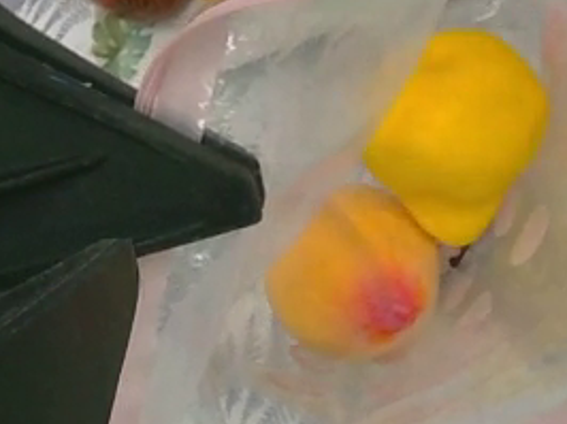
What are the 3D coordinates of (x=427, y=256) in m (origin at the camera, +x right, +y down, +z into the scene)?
(0.063, 0.019, 0.361)

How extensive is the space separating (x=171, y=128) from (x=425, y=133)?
0.159 meters

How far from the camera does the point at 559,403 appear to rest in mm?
382

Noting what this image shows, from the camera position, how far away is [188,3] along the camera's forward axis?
571 millimetres

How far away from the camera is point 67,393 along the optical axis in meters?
0.121

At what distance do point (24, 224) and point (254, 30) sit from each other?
0.064 m

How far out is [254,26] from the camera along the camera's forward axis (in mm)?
179

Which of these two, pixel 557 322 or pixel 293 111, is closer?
pixel 293 111

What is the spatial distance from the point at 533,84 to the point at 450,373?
0.499 ft

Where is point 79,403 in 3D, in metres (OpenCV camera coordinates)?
(-0.029, 0.027, 0.126)

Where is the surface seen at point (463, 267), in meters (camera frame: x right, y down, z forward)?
(0.088, 0.027, 0.406)

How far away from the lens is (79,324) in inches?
4.94

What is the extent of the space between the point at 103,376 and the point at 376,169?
0.222m

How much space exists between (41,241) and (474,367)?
0.270 m

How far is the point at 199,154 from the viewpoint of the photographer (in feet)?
0.605

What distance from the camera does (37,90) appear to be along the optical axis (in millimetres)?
173

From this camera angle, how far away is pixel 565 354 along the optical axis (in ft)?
1.257

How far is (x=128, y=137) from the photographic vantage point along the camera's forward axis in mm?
181

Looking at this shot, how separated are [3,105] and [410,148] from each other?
0.185m
